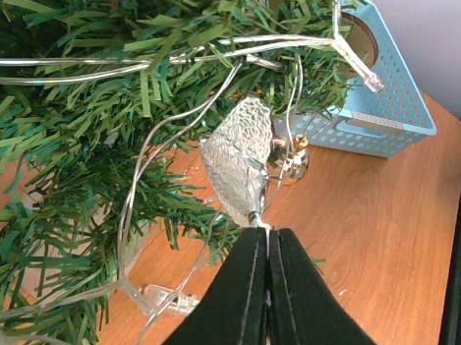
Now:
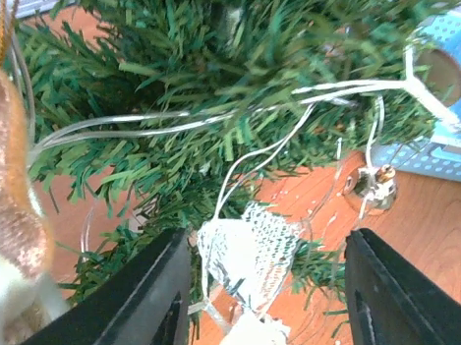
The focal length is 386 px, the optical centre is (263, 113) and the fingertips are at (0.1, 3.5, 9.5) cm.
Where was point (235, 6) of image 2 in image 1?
out of view
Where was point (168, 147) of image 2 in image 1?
[71, 105]
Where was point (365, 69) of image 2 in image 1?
[293, 23]
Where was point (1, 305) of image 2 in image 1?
out of view
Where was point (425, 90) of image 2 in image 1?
[350, 49]
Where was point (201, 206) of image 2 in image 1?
[110, 179]
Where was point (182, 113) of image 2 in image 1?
[88, 60]
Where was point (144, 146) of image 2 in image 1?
[38, 109]
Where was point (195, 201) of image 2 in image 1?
[101, 172]
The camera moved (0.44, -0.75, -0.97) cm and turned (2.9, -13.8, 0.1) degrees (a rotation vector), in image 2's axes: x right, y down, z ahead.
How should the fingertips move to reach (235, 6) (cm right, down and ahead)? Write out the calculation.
Match in image 1: out of view, so can't triangulate
Depth ~ 13.3 cm
Right of the camera = (x - centre x) * depth / focal length = (235 - 263) * 13.3 / 386 = -1.0 cm
Down from the camera = (y - centre y) * depth / focal length = (6 - 113) * 13.3 / 386 = -3.7 cm
Offset = (right, down, depth) - fingertips = (-1.0, -3.7, 13.3) - (0.1, 3.5, 9.5) = (-1.1, -7.2, 3.8) cm
Between the fingers? no
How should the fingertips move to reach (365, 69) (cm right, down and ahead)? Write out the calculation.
Match in image 1: (293, 23)
Lens distortion: small
Without the rotation = (293, 23) rotated by (-2.9, 13.8, -0.1) degrees = (389, 39)
Shift in y = 39 - 69 = -30 px
Pixels from centre = 39 - 113 = -74 px
Depth = (focal length * move down - pixels from centre * move ahead) / shift = (386 * (-0.75) - (-74) * (-0.97)) / (-30) = (-289.5 - 71.78) / (-30) = -361.28 / (-30) = 12.0 cm
Right of the camera = (x - centre x) * depth / focal length = (365 - 263) * 12.0 / 386 = 3.2 cm
Down from the camera = (y - centre y) * depth / focal length = (69 - 113) * 12.0 / 386 = -1.4 cm
Offset = (right, down, depth) - fingertips = (3.2, -1.4, 12.0) - (0.1, 3.5, 9.5) = (3.1, -4.9, 2.5) cm
Between the fingers? no
